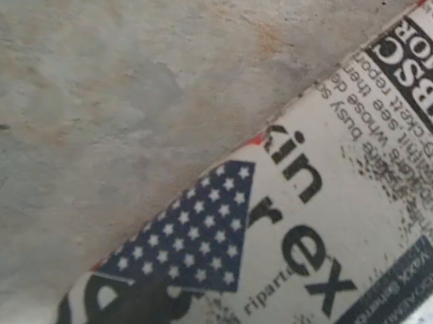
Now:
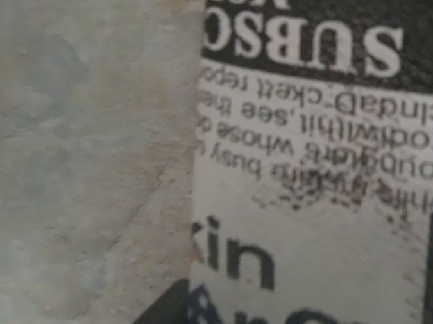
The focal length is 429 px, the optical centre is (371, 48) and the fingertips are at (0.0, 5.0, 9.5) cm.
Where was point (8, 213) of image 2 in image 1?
[76, 211]
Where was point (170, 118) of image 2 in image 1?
[241, 138]
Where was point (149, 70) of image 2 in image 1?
[233, 100]
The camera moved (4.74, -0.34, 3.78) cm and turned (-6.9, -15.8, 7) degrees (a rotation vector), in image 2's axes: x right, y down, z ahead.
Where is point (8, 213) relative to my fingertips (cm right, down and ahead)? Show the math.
Match in image 1: (76, 211)
Lens distortion: small
Without the rotation = (76, 211) rotated by (6.9, 15.8, -7) degrees = (248, 160)
Parallax in x = 248 − 8 = 240 px
Pixels from centre = 248 − 371 = -123 px
Depth = (focal length × move right − pixels from centre × move ahead) / parallax = (429 × 4.74 − (-123) × 3.78) / 240 = (2033.46 − (-464.94)) / 240 = 2498.4 / 240 = 10.4 cm
Right of the camera ≈ -8.8 cm
Down from the camera ≈ 3.7 cm
Offset = (right, down, depth) − fingertips = (-8.8, 3.7, 10.4) − (0.0, 5.0, 9.5) = (-8.8, -1.3, 0.9) cm
Between the fingers? no
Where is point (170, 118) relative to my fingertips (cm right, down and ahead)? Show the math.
Match in image 1: (241, 138)
Lens distortion: small
Without the rotation = (241, 138) rotated by (6.9, 15.8, -7) degrees = (372, 90)
Parallax in x = 372 − 170 = 202 px
Pixels from centre = 372 − 371 = 1 px
Depth = (focal length × move right − pixels from centre × move ahead) / parallax = (429 × 4.74 − 1 × 3.78) / 202 = (2033.46 − 3.78) / 202 = 2029.68 / 202 = 10.0 cm
Right of the camera = (x − centre x) × depth / focal length = (170 − 371) × 10.0 / 429 = -4.7 cm
Down from the camera = (y − centre y) × depth / focal length = (118 − 48) × 10.0 / 429 = 1.6 cm
Offset = (right, down, depth) − fingertips = (-4.7, 1.6, 10.0) − (0.0, 5.0, 9.5) = (-4.7, -3.4, 0.5) cm
Between the fingers? no
